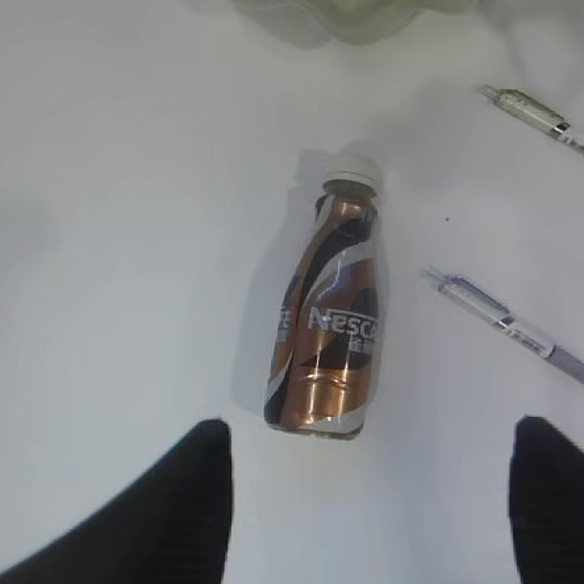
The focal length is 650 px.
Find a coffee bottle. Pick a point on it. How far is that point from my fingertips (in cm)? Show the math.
Where the fingertips would meet: pixel (374, 464), depth ≈ 12.0 cm
Coffee bottle: pixel (330, 317), depth ≈ 35.0 cm
Ahead = object depth − fingertip depth = 35.0 − 12.0 = 23.0 cm
Right of the fingertips ≈ -1.9 cm
Down from the fingertips ≈ -1.9 cm
Distance = √(ahead² + right² + down²) = √(23.0² + (-1.9)² + (-1.9)²) = 23.2 cm
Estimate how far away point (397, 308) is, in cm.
41.4
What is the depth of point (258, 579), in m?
0.386
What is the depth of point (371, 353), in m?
0.366
